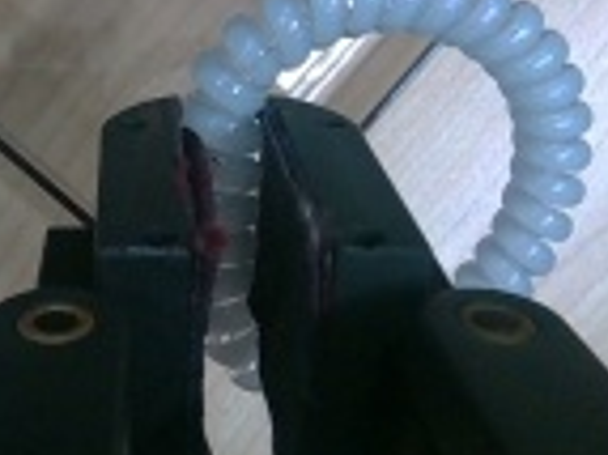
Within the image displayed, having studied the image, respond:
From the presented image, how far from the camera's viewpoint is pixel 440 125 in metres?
0.202

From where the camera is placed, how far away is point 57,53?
185mm

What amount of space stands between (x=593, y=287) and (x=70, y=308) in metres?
0.156

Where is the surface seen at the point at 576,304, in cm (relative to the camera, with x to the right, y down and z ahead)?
(5.6, 1.6, 20.9)

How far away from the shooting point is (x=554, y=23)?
206 mm

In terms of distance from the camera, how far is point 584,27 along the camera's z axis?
20.7 cm

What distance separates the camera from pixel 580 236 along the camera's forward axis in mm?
209

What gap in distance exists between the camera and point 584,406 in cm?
7.0

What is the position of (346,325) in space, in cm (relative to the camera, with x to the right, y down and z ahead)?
(0.3, 0.8, 8.3)

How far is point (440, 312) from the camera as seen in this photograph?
0.080 meters

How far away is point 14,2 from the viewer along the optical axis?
18.3 cm

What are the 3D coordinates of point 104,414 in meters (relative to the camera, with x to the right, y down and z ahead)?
(-0.014, 0.013, 0.064)

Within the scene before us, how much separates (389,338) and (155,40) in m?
0.122

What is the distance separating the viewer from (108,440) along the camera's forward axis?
6.2cm
